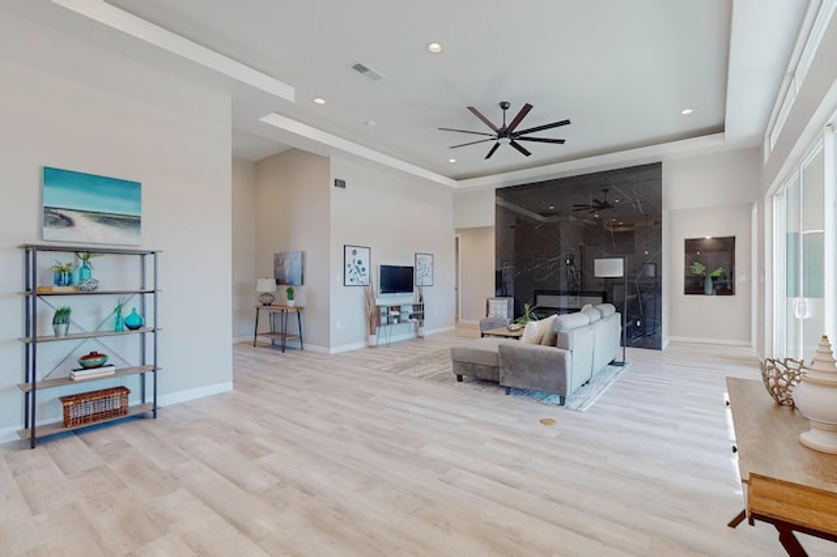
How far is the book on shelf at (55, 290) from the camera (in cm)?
318.4
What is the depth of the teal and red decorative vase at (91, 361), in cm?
343.2
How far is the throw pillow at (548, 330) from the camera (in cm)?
433.2
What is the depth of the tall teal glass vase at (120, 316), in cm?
361.3
